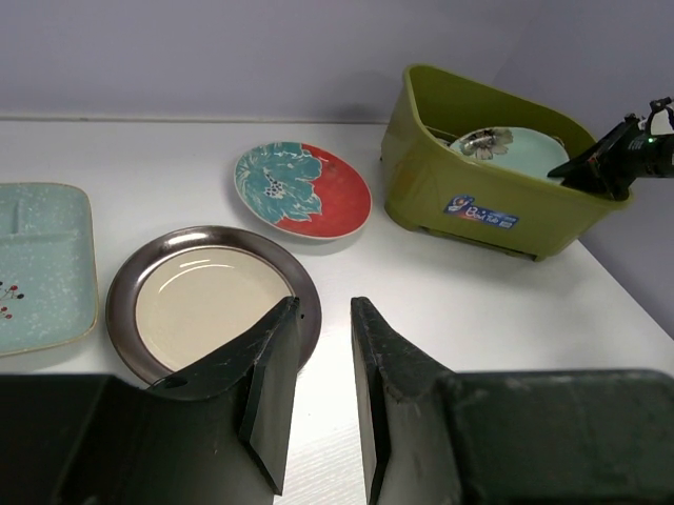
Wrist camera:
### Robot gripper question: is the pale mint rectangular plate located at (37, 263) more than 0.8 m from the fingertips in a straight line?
No.

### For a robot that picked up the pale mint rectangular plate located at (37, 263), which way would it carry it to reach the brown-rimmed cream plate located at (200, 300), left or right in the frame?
right

